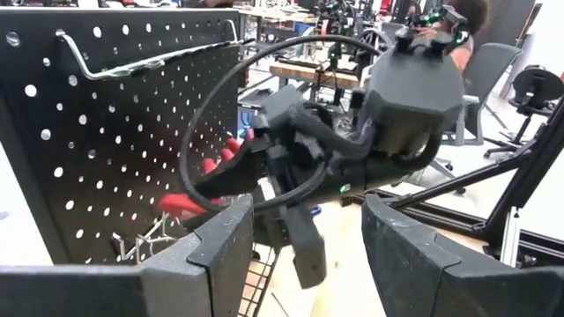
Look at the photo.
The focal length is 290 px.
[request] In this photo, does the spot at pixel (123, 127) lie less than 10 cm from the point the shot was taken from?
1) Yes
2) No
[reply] 2)
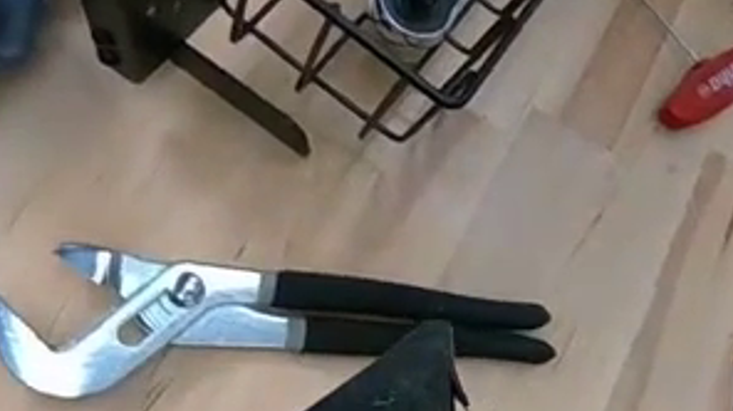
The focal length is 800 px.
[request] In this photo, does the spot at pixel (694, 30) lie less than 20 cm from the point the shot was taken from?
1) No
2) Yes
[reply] 1)
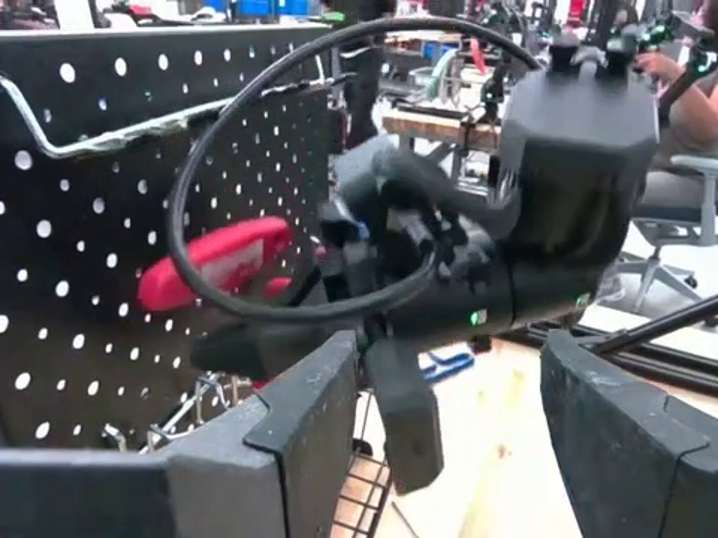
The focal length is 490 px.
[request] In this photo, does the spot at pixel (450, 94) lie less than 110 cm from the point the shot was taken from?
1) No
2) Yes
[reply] 1)
